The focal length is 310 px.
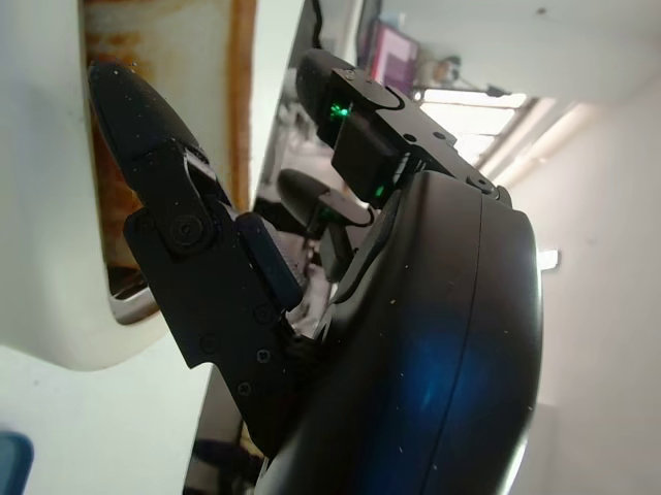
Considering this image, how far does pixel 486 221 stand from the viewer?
7.3 cm

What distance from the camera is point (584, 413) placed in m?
2.45

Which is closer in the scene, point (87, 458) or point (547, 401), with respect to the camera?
point (87, 458)

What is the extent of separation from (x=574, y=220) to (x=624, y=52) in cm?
135.9

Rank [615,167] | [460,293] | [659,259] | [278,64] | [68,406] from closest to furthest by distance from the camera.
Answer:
[460,293] → [68,406] → [278,64] → [659,259] → [615,167]

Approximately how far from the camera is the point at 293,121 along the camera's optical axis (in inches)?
110.99

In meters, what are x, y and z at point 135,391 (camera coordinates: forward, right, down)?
(0.373, -0.222, 0.181)

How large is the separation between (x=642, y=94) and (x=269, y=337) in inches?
145.22

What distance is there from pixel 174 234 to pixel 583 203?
362.3 centimetres

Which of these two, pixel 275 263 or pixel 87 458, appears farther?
pixel 87 458

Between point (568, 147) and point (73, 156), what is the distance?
389.3 cm

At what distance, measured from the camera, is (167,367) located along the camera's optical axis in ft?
1.40

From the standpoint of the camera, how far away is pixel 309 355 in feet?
0.23

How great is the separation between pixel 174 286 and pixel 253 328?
21mm

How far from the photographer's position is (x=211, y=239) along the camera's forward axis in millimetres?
72

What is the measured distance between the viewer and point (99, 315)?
0.11 meters

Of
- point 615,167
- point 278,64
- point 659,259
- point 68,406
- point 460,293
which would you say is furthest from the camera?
point 615,167

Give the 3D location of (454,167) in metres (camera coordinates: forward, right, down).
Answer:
(0.090, 0.040, -0.022)

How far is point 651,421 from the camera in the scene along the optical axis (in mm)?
2010

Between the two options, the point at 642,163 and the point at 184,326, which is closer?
the point at 184,326

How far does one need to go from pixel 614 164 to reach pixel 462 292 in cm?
353.5

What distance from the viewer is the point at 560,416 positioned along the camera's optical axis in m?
2.62

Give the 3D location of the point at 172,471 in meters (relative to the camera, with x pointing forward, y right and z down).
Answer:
(0.500, -0.239, 0.375)
